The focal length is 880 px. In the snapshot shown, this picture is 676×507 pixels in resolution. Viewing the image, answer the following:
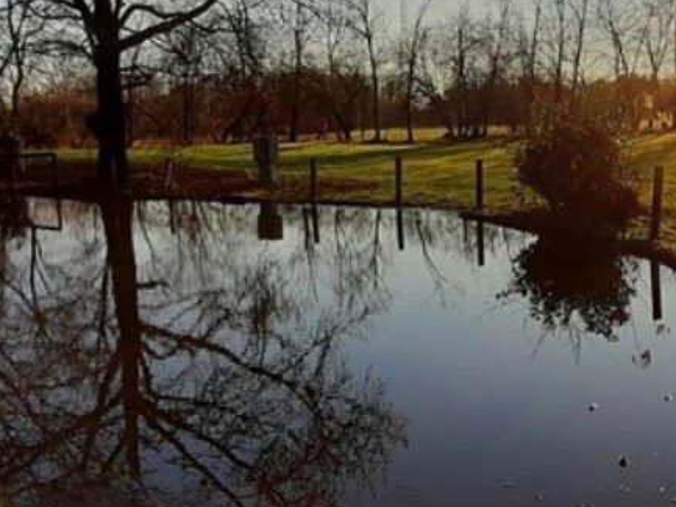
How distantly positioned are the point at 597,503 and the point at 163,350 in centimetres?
528

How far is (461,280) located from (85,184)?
59.3 feet

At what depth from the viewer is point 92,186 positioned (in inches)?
1084

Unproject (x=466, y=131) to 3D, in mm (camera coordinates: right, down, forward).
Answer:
(8570, -8145, 58568)

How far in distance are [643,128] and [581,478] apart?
176 feet

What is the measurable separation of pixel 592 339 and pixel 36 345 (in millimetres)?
6076

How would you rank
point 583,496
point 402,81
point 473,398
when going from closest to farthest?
point 583,496 < point 473,398 < point 402,81

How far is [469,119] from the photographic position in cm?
6070

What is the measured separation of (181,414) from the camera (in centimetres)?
732

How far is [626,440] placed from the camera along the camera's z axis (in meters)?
6.50

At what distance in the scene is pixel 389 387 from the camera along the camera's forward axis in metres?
7.96

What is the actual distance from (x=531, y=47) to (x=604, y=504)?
5761cm

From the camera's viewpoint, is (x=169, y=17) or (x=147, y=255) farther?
(x=169, y=17)

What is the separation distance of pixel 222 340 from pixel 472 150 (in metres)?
36.0

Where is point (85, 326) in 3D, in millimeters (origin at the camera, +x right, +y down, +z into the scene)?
(-3002, 871, 10609)

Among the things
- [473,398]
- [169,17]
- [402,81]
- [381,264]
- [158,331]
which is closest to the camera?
[473,398]

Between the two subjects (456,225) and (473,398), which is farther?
(456,225)

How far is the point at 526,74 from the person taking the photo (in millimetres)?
58914

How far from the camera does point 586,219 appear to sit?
56.9 feet

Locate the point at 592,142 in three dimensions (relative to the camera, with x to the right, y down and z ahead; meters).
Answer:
(4.98, -2.17, 17.05)

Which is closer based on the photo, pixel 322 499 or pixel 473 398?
pixel 322 499

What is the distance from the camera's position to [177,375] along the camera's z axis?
27.8ft

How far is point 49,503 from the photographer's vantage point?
5.64 meters
